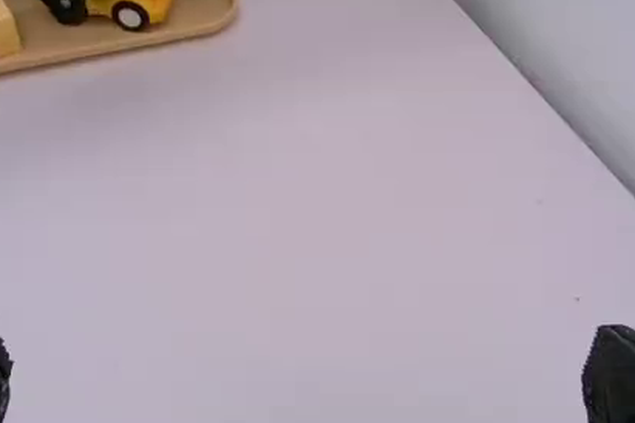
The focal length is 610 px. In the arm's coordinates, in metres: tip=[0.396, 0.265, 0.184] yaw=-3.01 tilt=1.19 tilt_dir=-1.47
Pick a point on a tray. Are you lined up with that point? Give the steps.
Tray: pixel (206, 16)
Spot straight below the gripper: below the picture
Offset right in the picture ≈ -0.060 m
Offset up in the picture ≈ 0.362 m
Picture right, in the arm's axes = (cos(yaw), sin(yaw)) = (cos(-3.01), sin(-3.01)) = (-0.991, -0.131)
Picture up, in the arm's axes = (-sin(yaw), cos(yaw)) = (0.131, -0.991)
Move = offset right · picture right + offset up · picture up = -0.060 · (-0.991, -0.131) + 0.362 · (0.131, -0.991) = (0.107, -0.351) m
New position = tip + move = (0.396, 0.265) + (0.107, -0.351) = (0.503, -0.086) m
Distance to move = √(0.107² + (-0.351)²) = 0.367 m
Lined up (within 0.02 m)? 0.367 ≥ 0.02, so no
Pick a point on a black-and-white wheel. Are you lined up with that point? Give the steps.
Black-and-white wheel: pixel (129, 16)
Spot straight below the gripper: below the picture
Offset right in the picture ≈ -0.115 m
Offset up in the picture ≈ 0.336 m
Picture right, in the arm's axes = (cos(yaw), sin(yaw)) = (cos(-3.01), sin(-3.01)) = (-0.991, -0.131)
Picture up, in the arm's axes = (-sin(yaw), cos(yaw)) = (0.131, -0.991)
Move = offset right · picture right + offset up · picture up = -0.115 · (-0.991, -0.131) + 0.336 · (0.131, -0.991) = (0.158, -0.318) m
New position = tip + move = (0.396, 0.265) + (0.158, -0.318) = (0.554, -0.053) m
Distance to move = √(0.158² + (-0.318)²) = 0.355 m
Lined up (within 0.02 m)? 0.355 ≥ 0.02, so no
